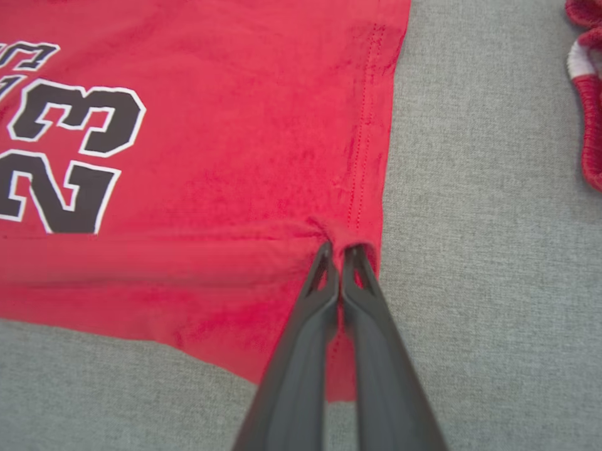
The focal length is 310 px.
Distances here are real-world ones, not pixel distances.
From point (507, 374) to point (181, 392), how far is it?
0.519 feet

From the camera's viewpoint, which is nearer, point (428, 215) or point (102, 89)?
point (428, 215)

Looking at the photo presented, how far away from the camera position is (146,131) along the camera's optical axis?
0.590 feet

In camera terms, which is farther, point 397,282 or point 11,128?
point 11,128

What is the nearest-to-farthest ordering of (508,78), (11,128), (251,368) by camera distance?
(251,368) → (508,78) → (11,128)

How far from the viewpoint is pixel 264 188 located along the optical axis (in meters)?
0.163

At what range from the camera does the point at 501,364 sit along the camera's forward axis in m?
0.138

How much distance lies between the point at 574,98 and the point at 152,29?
0.255 metres

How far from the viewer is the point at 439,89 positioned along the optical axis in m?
0.171

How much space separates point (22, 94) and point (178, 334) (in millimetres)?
176

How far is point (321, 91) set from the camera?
0.170m

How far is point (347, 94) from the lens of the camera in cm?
16.7

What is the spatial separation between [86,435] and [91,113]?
0.176 m

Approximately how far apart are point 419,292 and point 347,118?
0.098 metres

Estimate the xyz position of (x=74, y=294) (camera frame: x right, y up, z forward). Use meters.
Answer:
(-0.116, -0.036, 0.167)

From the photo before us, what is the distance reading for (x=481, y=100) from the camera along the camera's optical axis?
6.56 inches

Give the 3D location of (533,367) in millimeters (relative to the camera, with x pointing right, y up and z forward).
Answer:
(111, -68, 136)

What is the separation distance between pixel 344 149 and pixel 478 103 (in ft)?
0.271

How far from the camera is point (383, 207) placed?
0.158 meters

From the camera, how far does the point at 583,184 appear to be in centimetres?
14.9

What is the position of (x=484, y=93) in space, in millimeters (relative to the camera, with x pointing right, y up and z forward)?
(105, 76, 168)

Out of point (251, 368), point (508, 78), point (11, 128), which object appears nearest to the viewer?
point (251, 368)
